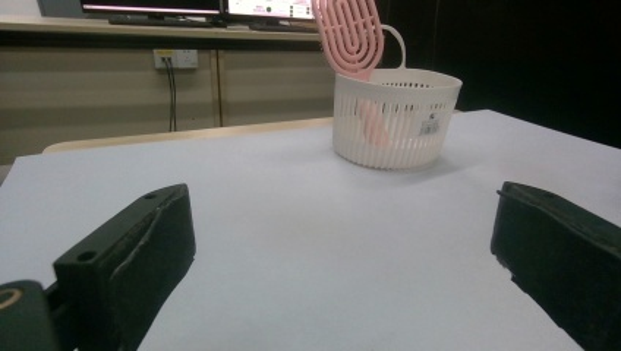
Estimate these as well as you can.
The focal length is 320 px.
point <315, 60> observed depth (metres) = 1.64
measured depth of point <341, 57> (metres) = 0.37
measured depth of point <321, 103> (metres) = 1.76
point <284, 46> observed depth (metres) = 1.51
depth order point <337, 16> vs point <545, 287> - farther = point <337, 16>
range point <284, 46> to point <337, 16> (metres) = 1.24
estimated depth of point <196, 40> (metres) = 1.31
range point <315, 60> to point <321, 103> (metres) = 0.23
